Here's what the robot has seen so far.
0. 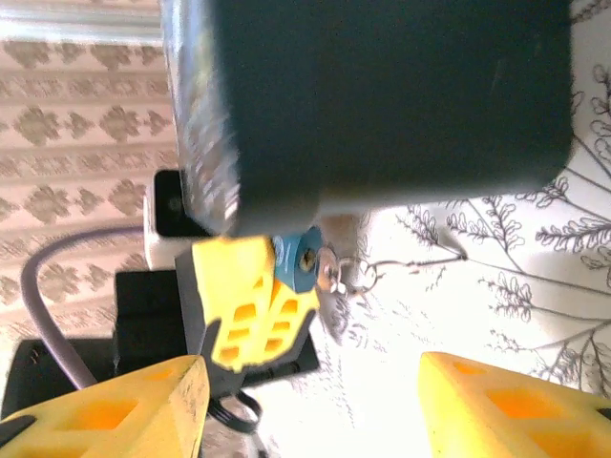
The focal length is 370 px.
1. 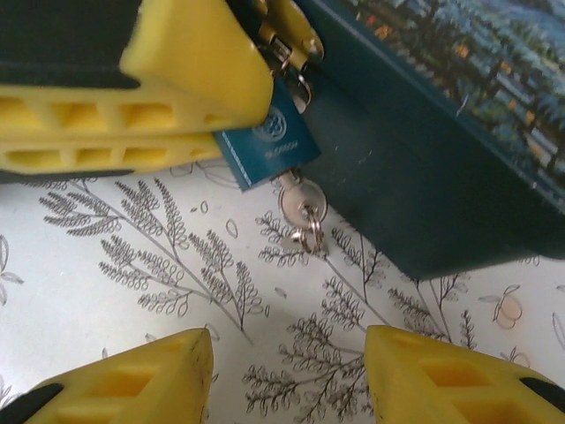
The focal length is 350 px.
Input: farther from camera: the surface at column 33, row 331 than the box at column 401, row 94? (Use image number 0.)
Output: Yep.
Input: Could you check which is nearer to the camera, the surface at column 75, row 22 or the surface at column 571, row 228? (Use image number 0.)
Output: surface at column 571, row 228
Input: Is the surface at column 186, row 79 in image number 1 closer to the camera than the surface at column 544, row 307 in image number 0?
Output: Yep.
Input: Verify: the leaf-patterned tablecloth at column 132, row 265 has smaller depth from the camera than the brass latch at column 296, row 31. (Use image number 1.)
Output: Nope.
